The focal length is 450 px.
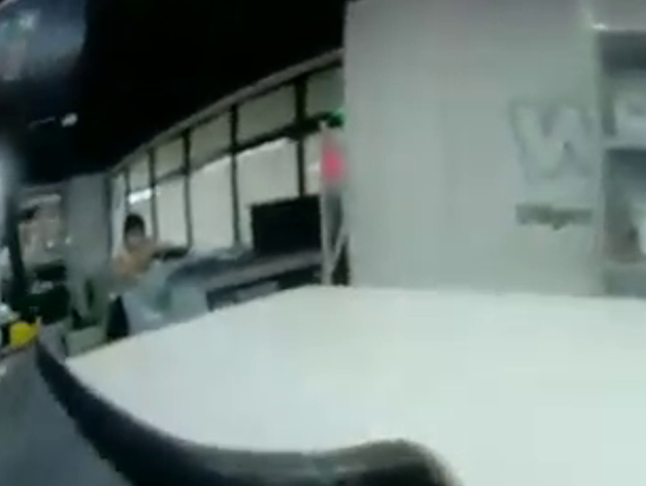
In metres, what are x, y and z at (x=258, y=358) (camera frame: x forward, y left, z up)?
(0.616, 0.095, -0.155)

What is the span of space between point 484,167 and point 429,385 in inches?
93.85

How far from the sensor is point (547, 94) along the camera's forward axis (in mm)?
2302

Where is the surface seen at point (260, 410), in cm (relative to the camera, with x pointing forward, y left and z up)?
(42.4, 6.8, -16.1)

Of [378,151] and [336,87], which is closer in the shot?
[378,151]

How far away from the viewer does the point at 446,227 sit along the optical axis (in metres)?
2.727

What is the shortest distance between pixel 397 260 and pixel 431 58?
1.359 meters

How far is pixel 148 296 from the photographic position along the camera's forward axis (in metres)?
2.685

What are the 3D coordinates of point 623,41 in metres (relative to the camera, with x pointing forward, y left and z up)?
(1.587, -1.247, 1.028)

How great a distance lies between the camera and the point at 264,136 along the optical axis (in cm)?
455.4

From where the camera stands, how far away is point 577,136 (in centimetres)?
220.5

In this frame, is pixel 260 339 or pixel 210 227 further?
pixel 210 227

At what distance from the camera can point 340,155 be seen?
301.8 cm

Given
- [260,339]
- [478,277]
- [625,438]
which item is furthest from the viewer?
[478,277]

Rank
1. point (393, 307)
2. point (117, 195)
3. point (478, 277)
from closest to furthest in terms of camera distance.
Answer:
point (393, 307), point (478, 277), point (117, 195)

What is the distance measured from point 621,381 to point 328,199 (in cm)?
262.1

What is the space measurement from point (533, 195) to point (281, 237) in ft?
7.409

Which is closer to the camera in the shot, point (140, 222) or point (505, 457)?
point (505, 457)

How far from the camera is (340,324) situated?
757 millimetres

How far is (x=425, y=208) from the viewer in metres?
2.790

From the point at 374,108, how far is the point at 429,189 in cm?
68.3

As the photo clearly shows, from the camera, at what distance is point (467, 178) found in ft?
8.655

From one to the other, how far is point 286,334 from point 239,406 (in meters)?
0.298
